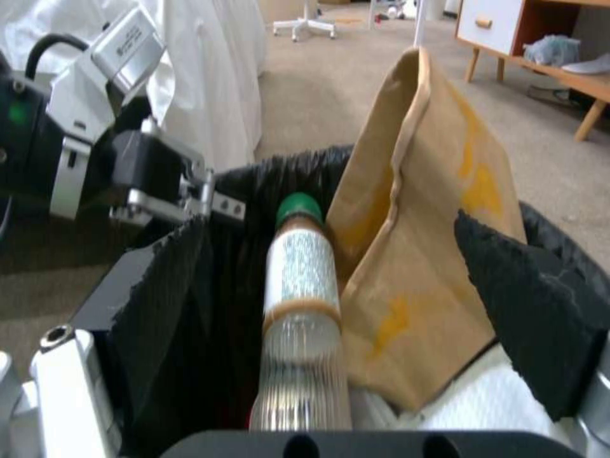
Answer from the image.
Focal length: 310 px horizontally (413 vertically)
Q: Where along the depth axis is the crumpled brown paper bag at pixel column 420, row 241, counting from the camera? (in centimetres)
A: 18
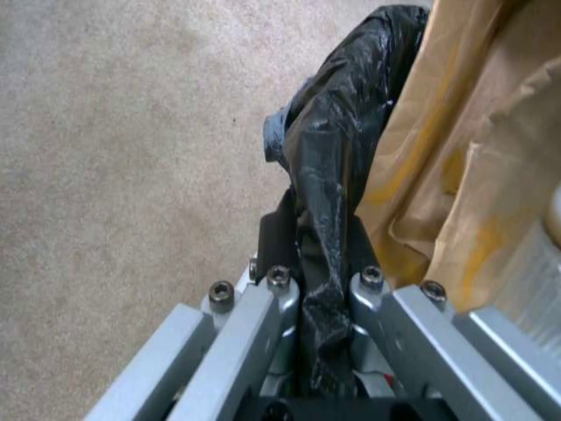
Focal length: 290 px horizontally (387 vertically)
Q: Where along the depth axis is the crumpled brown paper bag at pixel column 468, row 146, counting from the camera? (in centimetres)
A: 15
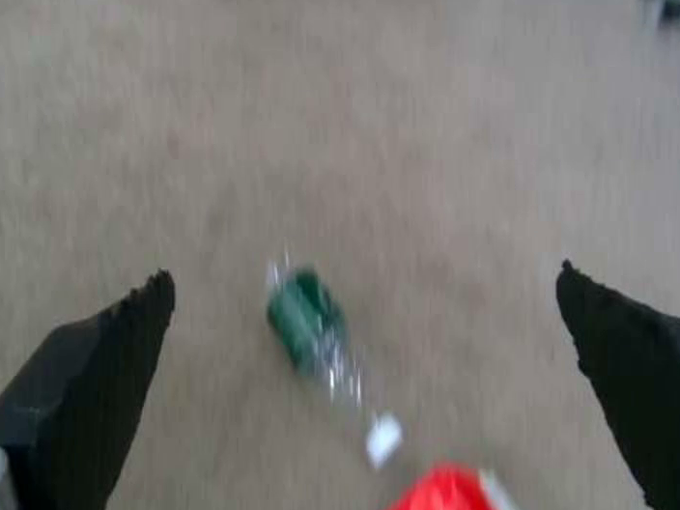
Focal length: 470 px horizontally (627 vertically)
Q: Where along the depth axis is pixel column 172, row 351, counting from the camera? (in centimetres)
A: 45
